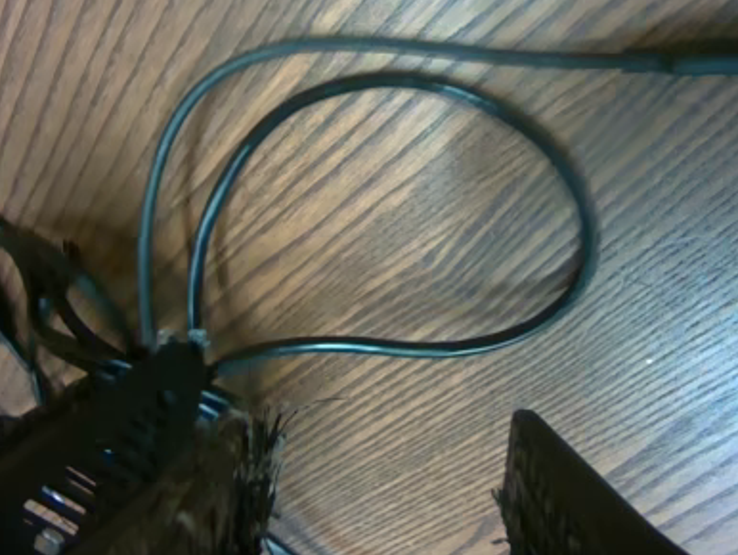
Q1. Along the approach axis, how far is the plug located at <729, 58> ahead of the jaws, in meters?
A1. 0.076 m.

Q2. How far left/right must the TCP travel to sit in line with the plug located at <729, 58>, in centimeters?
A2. Right: 7.8 cm.

